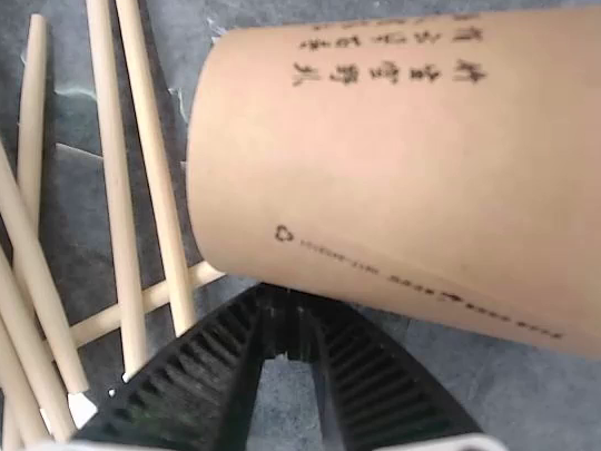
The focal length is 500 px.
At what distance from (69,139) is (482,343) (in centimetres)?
12.8

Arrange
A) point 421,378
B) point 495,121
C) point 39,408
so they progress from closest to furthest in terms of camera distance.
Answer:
point 495,121, point 421,378, point 39,408

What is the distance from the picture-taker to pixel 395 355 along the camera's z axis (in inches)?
3.96

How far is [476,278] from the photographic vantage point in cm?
7.6

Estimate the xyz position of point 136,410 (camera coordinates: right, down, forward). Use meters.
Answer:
(-0.027, 0.031, 0.087)

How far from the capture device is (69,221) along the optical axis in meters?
0.14

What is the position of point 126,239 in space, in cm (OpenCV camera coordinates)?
(-4.5, 0.4, 13.2)

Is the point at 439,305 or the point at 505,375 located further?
the point at 505,375

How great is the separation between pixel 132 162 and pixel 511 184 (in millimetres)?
107

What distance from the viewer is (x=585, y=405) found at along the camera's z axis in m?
0.13

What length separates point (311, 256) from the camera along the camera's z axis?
8.8cm

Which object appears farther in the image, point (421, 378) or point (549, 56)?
point (421, 378)

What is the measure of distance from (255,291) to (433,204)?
0.06 metres

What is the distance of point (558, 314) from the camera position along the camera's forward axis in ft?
0.24

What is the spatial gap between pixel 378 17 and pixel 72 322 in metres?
0.12

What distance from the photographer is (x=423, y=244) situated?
0.253 ft

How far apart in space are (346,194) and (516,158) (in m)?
0.03

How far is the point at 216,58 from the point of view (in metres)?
0.09

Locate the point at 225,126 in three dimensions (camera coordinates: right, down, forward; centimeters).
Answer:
(-1.3, -1.7, 8.7)

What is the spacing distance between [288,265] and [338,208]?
17 mm

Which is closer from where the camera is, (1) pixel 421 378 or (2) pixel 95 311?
(1) pixel 421 378

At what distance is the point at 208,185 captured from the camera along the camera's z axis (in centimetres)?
8.9

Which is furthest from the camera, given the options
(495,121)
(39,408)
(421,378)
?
(39,408)
